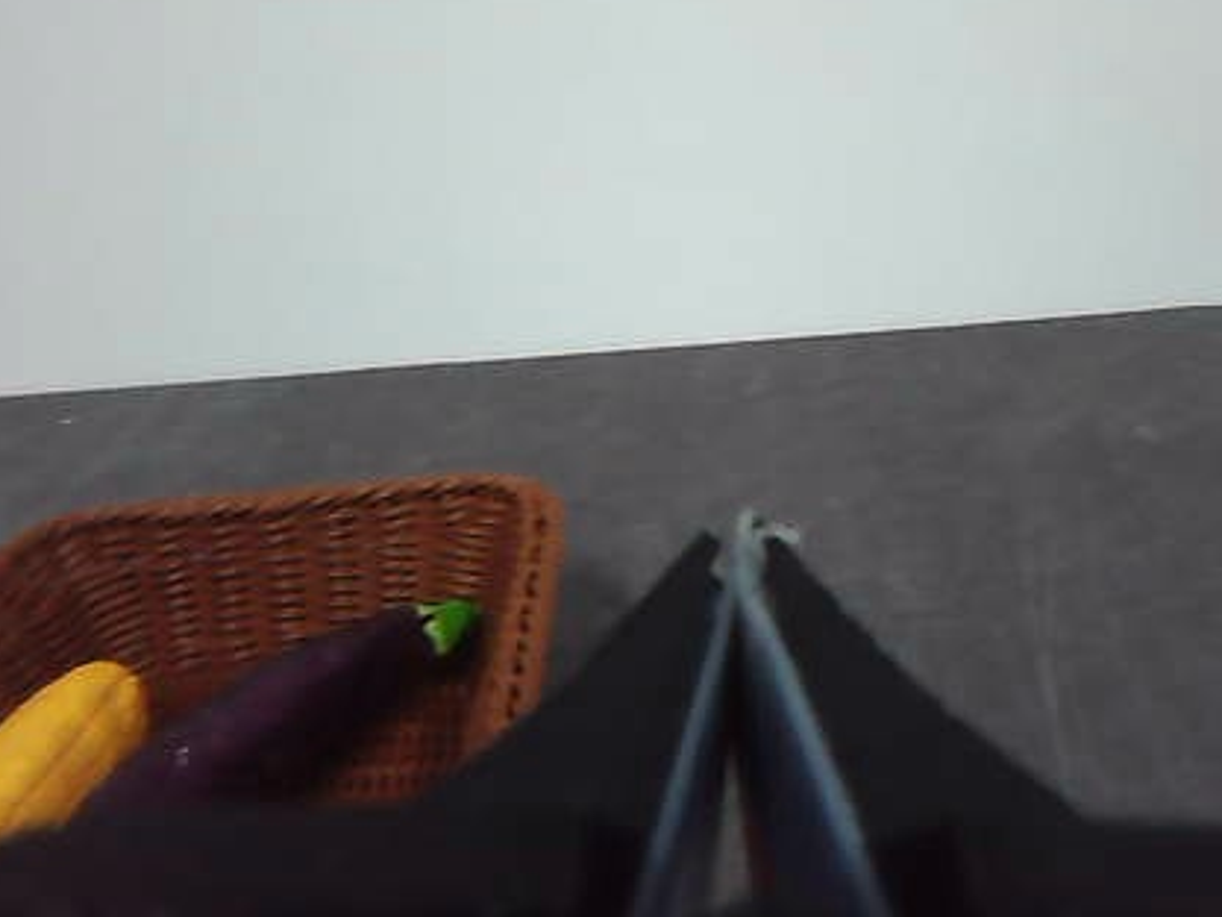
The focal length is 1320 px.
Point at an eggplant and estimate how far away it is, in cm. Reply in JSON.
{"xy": [289, 718], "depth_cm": 39.3}
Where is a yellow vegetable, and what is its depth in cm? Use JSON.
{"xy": [27, 777], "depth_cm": 36.2}
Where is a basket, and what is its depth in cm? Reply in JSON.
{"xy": [183, 589], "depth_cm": 47.9}
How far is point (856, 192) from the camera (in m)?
0.764
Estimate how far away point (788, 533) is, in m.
0.564
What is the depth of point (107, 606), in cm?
47.1
